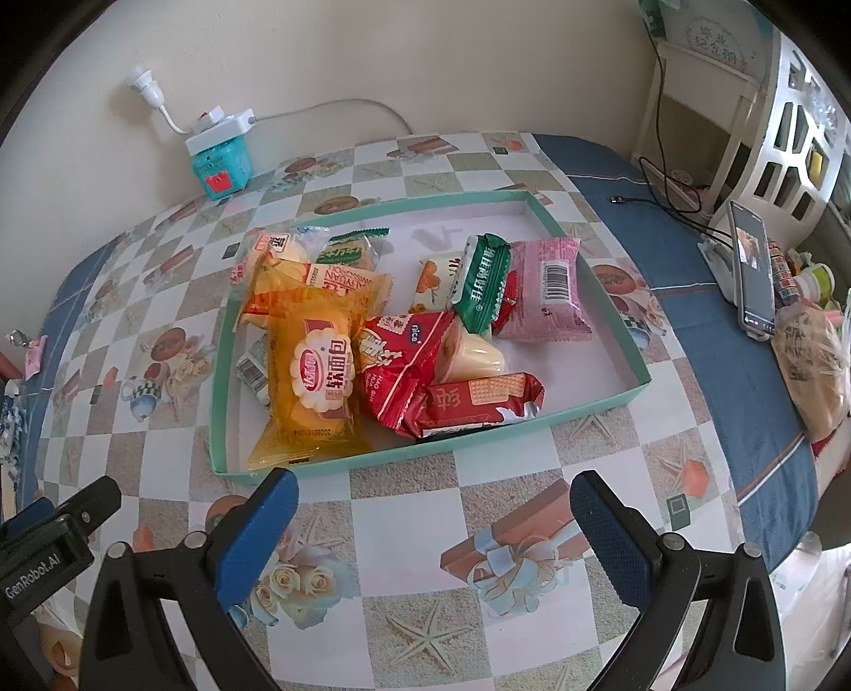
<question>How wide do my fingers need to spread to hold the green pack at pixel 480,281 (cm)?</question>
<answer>roughly 2.5 cm</answer>
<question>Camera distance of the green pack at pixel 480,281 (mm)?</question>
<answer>roughly 157 mm</answer>
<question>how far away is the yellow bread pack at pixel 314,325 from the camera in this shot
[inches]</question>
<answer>roughly 6.1 in</answer>
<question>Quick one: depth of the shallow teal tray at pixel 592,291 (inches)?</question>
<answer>roughly 9.3 in</answer>
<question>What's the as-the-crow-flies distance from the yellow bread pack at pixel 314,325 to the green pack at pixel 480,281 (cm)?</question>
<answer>roughly 8.5 cm</answer>
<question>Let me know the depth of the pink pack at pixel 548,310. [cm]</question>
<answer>roughly 20.3 cm</answer>
